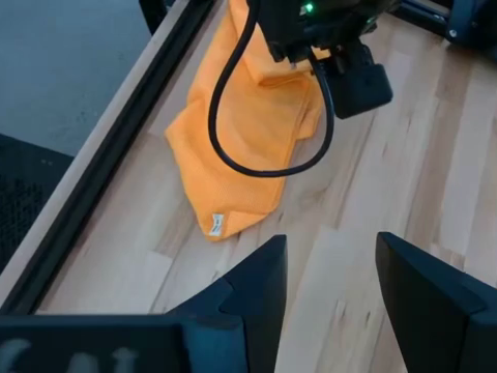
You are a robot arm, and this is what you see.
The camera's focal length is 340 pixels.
Prompt: Left or right: which way must the jaws travel to line up with the small white tag at (216, 229)? Use a full sentence.
Response: The small white tag at (216, 229) lies to the gripper's left.

Prompt: Left or right: which way must the jaws travel to line up with the yellow towel at (269, 112)? Use a full sentence.
Response: The yellow towel at (269, 112) lies to the gripper's left.

Prompt: What distance along the pointing axis separates the jaws from the yellow towel at (269, 112)? Use a full sentence.
Response: The yellow towel at (269, 112) lies ahead of the gripper tips, along the gripper axis, by 30.0cm.

Prompt: Depth of the small white tag at (216, 229) from the viewer? Use a full sentence.
Response: The distance from the camera to the small white tag at (216, 229) is 34.3cm.

